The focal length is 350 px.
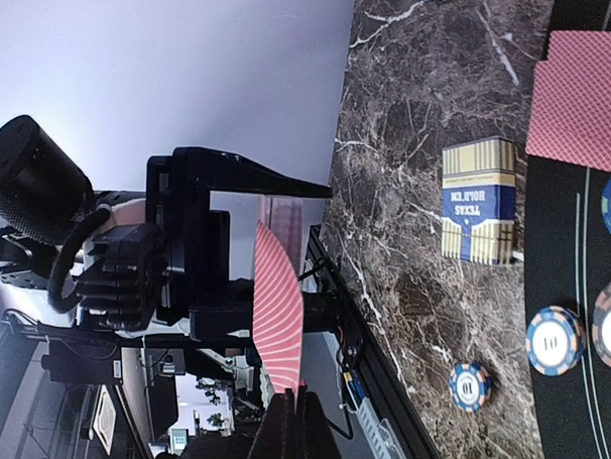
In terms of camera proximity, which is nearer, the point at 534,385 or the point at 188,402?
the point at 534,385

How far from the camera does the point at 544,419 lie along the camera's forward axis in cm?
16.8

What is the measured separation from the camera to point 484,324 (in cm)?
24.2

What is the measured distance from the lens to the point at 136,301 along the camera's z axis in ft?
0.350

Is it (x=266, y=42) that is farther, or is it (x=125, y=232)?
(x=266, y=42)

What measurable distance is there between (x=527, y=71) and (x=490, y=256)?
0.137 m

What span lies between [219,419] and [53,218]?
3739 millimetres

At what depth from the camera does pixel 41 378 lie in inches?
122.02

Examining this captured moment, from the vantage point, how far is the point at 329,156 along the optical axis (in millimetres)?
636

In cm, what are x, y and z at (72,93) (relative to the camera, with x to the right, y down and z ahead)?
(-40.0, -23.6, 46.9)

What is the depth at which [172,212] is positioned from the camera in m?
0.178

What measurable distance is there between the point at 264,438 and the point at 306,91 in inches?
22.90

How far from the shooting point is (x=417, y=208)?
13.51 inches

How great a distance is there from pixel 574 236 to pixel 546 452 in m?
0.144

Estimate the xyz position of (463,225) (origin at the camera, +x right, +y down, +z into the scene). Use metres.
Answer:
(0.122, -0.003, 0.248)

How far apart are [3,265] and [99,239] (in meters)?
0.177

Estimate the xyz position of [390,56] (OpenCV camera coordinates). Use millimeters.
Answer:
(107, -213, 384)

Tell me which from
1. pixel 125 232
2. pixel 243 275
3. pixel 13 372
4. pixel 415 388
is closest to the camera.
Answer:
pixel 125 232

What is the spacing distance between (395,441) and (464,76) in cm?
39.2

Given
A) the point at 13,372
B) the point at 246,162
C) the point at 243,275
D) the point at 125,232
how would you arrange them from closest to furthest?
1. the point at 125,232
2. the point at 246,162
3. the point at 243,275
4. the point at 13,372

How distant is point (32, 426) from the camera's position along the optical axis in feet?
8.764

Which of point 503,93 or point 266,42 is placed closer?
point 503,93

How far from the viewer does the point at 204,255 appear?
20.2cm
